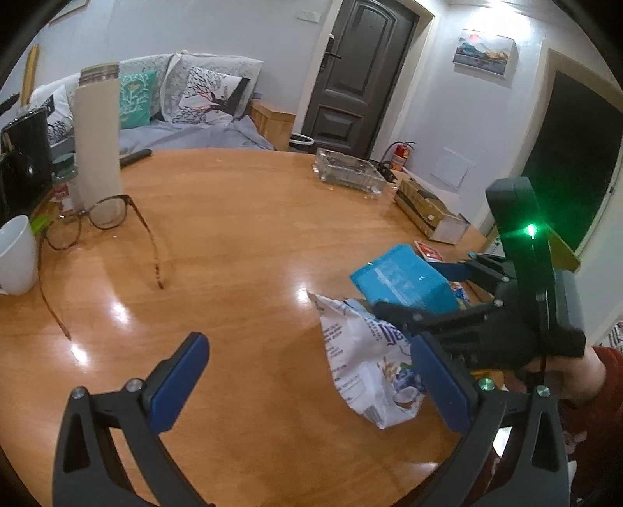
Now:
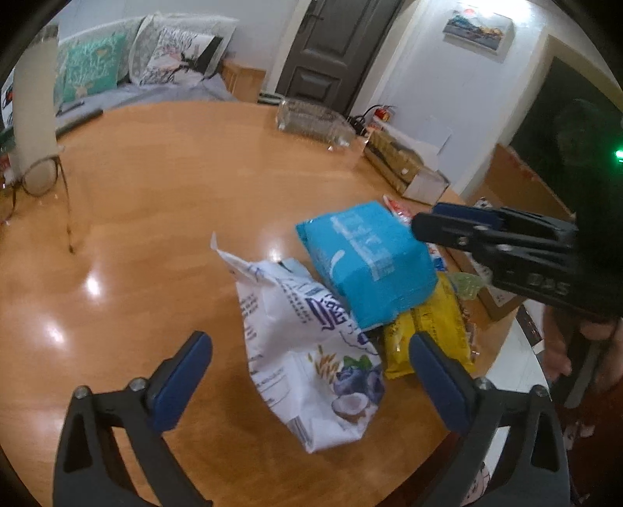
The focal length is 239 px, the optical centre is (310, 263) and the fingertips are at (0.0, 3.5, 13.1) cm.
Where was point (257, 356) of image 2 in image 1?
[341, 366]
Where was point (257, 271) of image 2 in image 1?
[346, 308]
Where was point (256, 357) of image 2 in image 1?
[341, 367]
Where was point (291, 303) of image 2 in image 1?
[370, 328]
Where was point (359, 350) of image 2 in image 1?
[411, 358]
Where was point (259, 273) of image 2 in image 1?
[347, 309]
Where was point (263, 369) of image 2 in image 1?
[343, 376]
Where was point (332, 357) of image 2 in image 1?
[392, 364]
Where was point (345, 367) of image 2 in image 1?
[401, 370]
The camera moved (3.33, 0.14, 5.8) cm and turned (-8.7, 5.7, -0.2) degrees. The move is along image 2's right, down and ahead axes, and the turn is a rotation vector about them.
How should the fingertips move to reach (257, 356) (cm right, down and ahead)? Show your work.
Same point in image 1: (341, 366)
Lens distortion: too large to triangulate
Depth ≈ 11.7 cm
Right of the camera ≈ -2.8 cm
Down from the camera ≈ 4.9 cm
Offset = (right, down, depth) - fingertips = (-2.8, 4.9, 11.7) - (0.0, 3.5, 13.1) = (-2.8, 1.4, -1.4) cm
If I closed now, would that point be between the fingertips? maybe
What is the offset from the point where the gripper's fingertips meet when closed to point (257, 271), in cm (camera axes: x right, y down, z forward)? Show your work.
Same point in image 1: (346, 308)
Lens distortion: small
Corrected for the turn = (346, 308) rotated by (8.7, -5.7, 0.2) degrees = (321, 271)
Shift in x = 321 - 257 = 64 px
Pixels from centre = 321 - 310 = 11 px
Depth = (focal length * move right - pixels from centre * move ahead) / shift = (239 * 3.33 - 11 * 5.8) / 64 = (795.87 - 63.8) / 64 = 732.07 / 64 = 11.4 cm
Right of the camera = (x - centre x) * depth / focal length = (257 - 310) * 11.4 / 239 = -2.5 cm
Down from the camera = (y - centre y) * depth / focal length = (271 - 263) * 11.4 / 239 = 0.4 cm
Offset = (right, down, depth) - fingertips = (-2.5, 0.4, 11.4) - (0.0, 3.5, 13.1) = (-2.5, -3.1, -1.7) cm
If I closed now, would that point be between the fingertips? no
